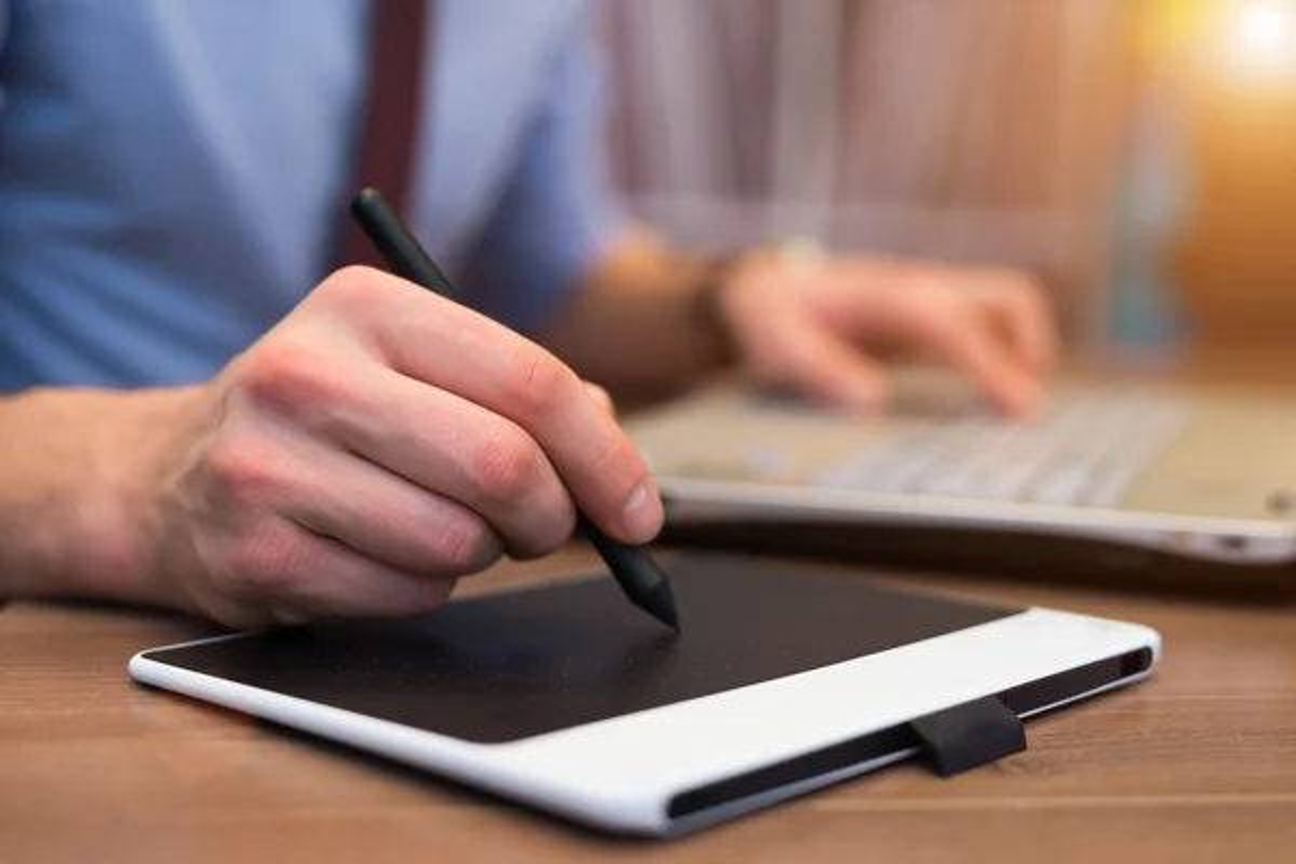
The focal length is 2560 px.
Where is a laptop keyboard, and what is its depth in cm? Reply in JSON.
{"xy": [1022, 456], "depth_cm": 95.4}
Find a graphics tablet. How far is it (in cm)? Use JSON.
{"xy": [666, 694], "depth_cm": 62.8}
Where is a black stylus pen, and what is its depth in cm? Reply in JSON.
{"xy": [433, 279], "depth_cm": 72.9}
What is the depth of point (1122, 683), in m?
0.69
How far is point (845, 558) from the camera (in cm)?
87.5
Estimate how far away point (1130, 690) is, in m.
0.69
